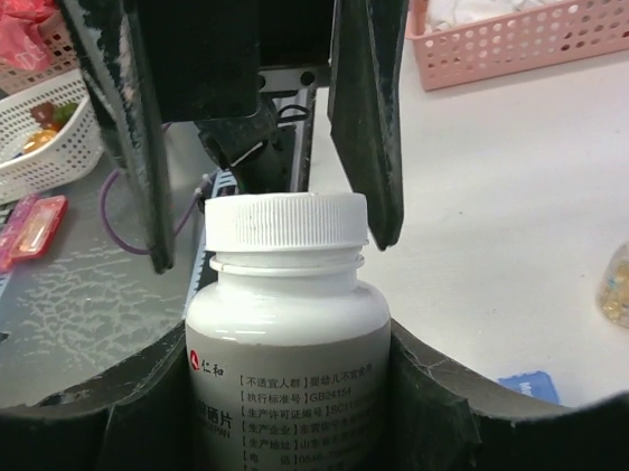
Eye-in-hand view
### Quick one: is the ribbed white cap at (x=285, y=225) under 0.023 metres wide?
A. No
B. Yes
B

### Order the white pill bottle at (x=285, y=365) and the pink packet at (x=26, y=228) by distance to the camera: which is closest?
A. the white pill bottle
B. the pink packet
A

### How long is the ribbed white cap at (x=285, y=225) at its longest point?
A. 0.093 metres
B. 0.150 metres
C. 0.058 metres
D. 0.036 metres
D

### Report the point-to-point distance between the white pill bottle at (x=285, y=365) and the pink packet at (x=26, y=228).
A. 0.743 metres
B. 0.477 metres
A

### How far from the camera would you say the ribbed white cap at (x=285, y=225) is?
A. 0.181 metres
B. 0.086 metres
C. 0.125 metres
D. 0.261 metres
B

